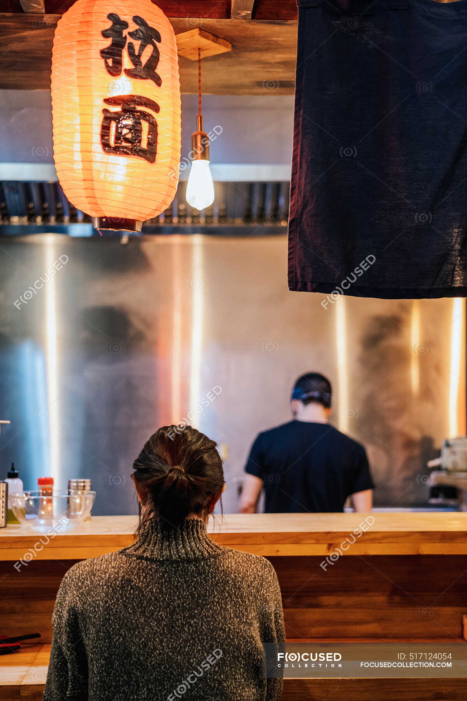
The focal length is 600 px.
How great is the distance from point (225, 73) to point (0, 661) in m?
2.53

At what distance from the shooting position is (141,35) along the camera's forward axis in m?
1.90

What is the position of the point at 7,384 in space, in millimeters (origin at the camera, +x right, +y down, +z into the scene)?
(-1723, 257, 4586)

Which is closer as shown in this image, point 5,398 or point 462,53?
point 462,53

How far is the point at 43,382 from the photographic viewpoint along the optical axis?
4.60 meters

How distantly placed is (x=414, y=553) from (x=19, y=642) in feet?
4.72

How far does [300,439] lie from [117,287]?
1966 mm

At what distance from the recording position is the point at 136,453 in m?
4.64

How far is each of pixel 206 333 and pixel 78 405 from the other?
3.71ft

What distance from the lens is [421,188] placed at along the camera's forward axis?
2146mm

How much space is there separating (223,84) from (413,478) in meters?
3.29

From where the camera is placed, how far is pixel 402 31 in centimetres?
223

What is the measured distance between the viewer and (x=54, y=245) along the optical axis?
183 inches

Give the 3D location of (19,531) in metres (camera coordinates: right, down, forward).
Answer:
(-0.77, 0.65, 2.15)

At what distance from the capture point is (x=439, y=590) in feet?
7.54

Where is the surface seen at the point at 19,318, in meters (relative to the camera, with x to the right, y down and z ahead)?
(-1.65, -0.24, 4.63)

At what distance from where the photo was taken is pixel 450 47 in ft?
7.27

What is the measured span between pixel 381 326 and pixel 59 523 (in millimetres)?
3299

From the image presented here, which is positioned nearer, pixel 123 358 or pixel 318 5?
pixel 318 5

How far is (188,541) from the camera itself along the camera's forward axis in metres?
1.35

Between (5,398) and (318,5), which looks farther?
(5,398)
